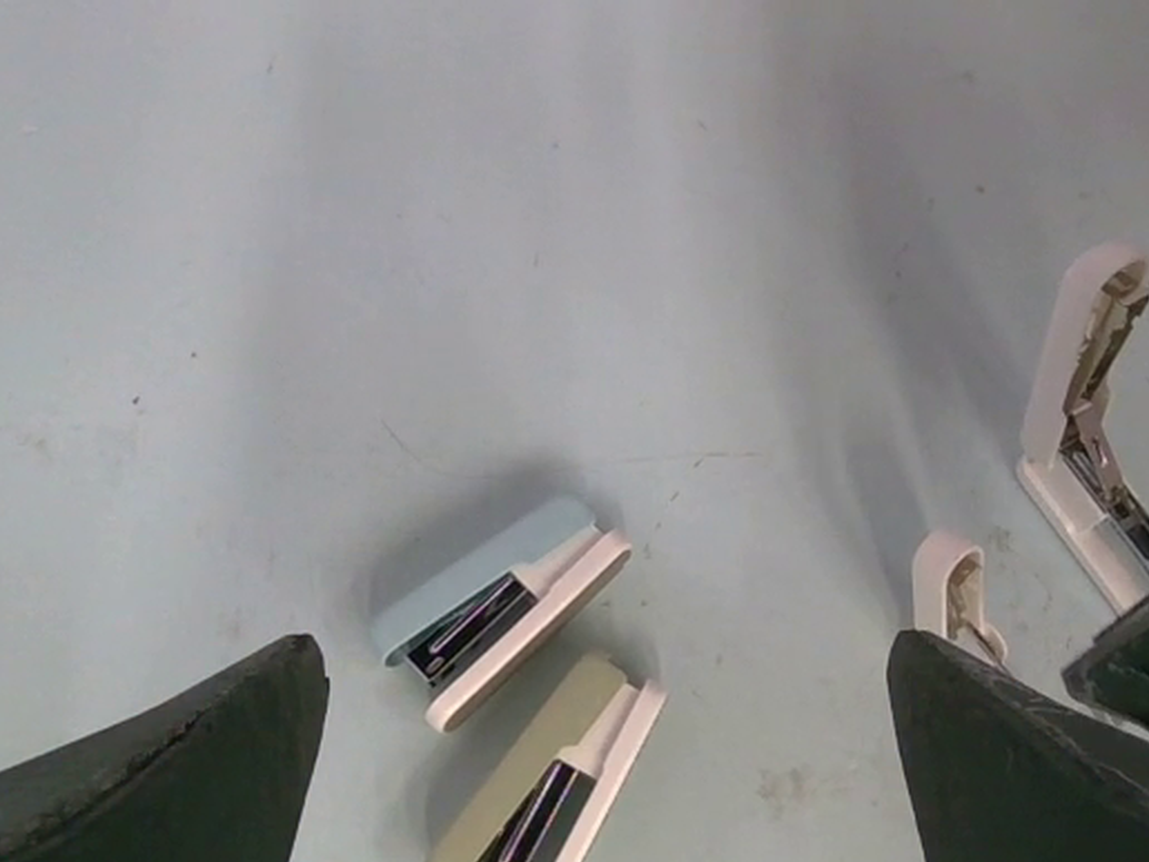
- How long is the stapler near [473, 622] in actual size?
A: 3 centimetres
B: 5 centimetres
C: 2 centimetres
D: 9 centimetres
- D
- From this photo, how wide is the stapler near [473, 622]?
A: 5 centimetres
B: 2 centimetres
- A
